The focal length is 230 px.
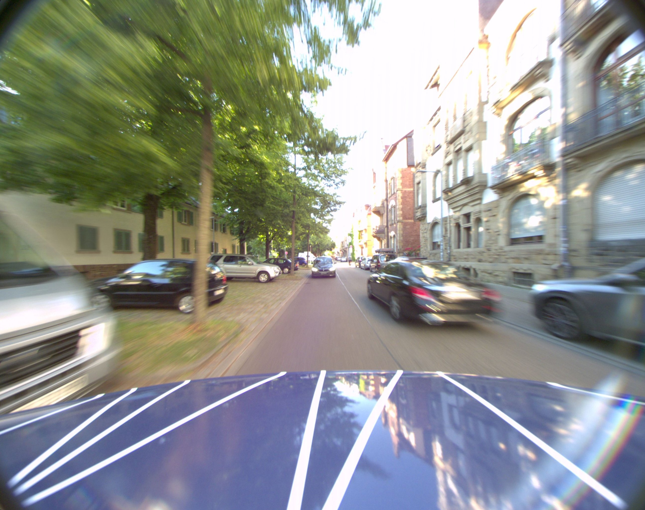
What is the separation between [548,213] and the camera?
27.0 feet

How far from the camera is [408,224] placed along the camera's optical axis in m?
25.1

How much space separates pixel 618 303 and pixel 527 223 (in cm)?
768

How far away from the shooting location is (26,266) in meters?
2.38

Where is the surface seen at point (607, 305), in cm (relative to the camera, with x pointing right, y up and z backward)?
(418, -71, -334)

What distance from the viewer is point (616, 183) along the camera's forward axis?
6.48 metres

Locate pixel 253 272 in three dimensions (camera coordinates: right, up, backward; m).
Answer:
(-4.00, -0.85, -12.94)

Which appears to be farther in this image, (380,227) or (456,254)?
(380,227)

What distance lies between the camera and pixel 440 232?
54.1 feet

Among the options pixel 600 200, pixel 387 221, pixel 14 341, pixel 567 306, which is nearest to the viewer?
pixel 14 341

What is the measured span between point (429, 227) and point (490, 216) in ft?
21.9

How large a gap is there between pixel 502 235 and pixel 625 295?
8532 millimetres

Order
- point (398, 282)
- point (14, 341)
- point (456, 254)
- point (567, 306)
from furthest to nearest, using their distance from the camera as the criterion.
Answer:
1. point (456, 254)
2. point (398, 282)
3. point (567, 306)
4. point (14, 341)

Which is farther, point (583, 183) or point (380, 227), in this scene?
point (380, 227)

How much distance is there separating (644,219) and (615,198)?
94 cm

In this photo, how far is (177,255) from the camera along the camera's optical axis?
66.9ft

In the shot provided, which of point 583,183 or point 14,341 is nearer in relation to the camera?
point 14,341

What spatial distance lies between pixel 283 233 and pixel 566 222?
24.8 metres

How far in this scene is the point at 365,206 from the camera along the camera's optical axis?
54.0 meters

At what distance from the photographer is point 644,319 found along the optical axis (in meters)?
2.87

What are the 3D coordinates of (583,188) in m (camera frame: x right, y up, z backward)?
(8.15, 2.15, -7.09)

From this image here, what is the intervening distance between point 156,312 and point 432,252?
1748 centimetres

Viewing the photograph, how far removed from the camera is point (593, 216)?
6969 mm
